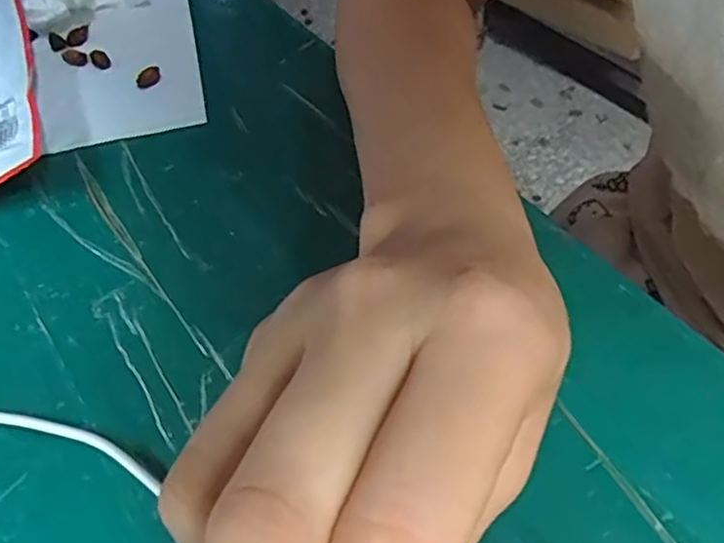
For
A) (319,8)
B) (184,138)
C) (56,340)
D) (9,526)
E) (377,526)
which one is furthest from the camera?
(319,8)

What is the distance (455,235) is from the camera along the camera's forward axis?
6.61 inches

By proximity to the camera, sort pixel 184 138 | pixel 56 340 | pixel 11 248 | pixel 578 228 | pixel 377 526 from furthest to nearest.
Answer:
pixel 578 228 > pixel 184 138 > pixel 11 248 > pixel 56 340 > pixel 377 526

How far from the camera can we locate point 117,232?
0.27 meters

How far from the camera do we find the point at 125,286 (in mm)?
257

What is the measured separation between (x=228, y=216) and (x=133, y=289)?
0.165 feet

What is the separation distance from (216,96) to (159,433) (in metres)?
0.17

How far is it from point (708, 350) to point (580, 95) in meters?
1.25

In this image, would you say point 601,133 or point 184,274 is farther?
point 601,133

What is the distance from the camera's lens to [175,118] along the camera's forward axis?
313 millimetres

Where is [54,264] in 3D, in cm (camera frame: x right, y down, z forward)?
(-12.6, -0.3, 26.3)

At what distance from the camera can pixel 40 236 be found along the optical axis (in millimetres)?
273

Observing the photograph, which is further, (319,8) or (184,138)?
(319,8)

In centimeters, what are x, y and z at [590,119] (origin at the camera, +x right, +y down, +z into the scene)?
(45.0, -30.2, 133.7)

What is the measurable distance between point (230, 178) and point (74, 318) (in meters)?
0.09

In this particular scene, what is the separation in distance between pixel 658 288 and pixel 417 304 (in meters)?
0.30

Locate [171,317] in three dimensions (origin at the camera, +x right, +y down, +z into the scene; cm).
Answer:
(-7.2, 1.7, 24.8)

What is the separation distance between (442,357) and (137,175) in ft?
0.74

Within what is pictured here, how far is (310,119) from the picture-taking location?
1.025 feet

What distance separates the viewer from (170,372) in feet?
0.77

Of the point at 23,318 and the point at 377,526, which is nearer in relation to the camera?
the point at 377,526

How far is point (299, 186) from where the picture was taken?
0.940ft

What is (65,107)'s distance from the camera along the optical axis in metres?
0.32
